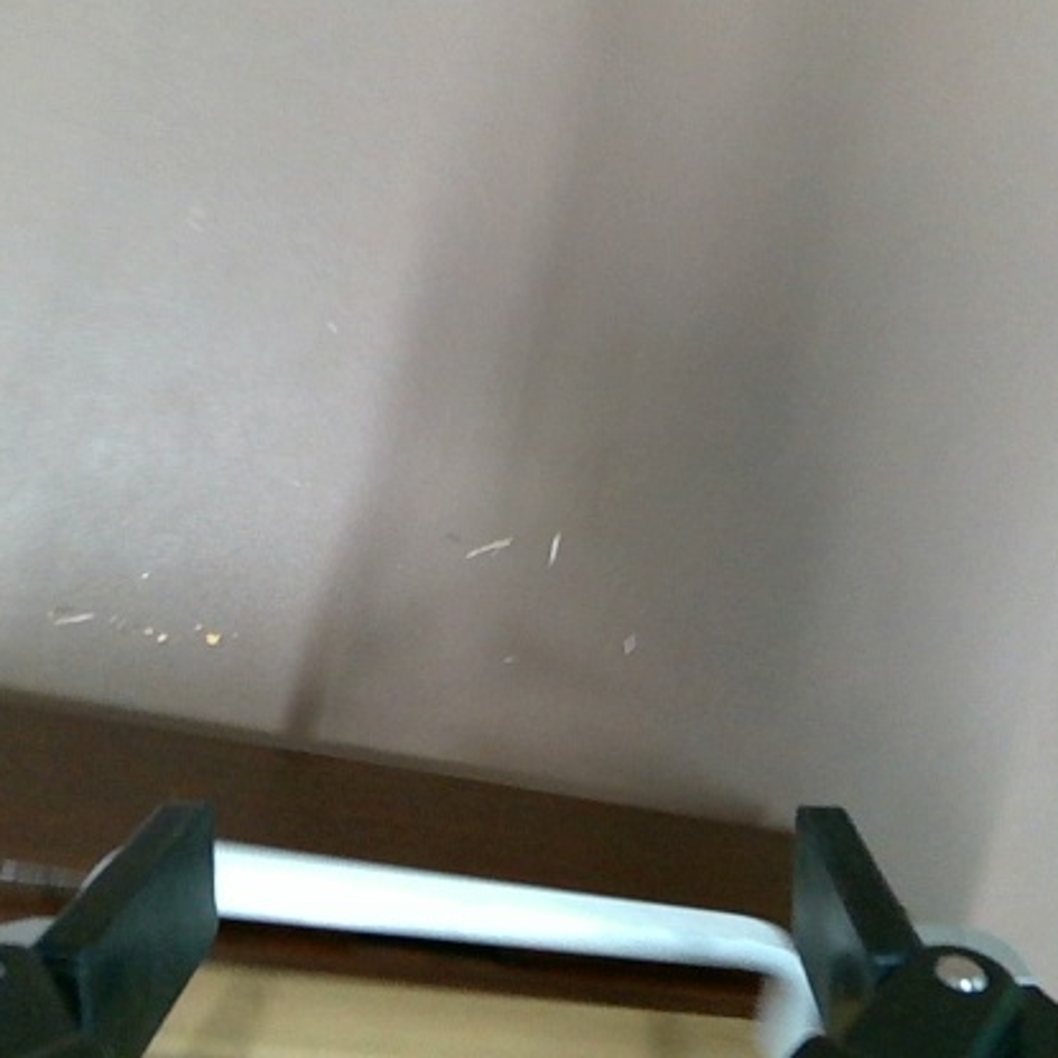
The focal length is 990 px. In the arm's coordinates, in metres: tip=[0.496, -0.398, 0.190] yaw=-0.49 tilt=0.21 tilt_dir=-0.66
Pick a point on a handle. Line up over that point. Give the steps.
Handle: pixel (513, 908)
Where the gripper would land: (429, 568)
Offset right in the image ≈ 0.006 m
Offset up in the image ≈ -0.040 m
Image right, in the arm's axes = (cos(yaw), sin(yaw)) = (cos(-0.49), sin(-0.49)) = (0.882, -0.471)
Image up, in the arm's axes = (-sin(yaw), cos(yaw)) = (0.471, 0.882)
Move = offset right × image right + offset up × image up = 0.006 × (0.882, -0.471) + (-0.040) × (0.471, 0.882) = (-0.014, -0.038) m
New position = tip + move = (0.496, -0.398) + (-0.014, -0.038) = (0.482, -0.436) m
Length of the move = √((-0.014)² + (-0.038)²) = 0.040 m
Lined up before the move (within 0.02 m)? 0.040 ≥ 0.02, so no
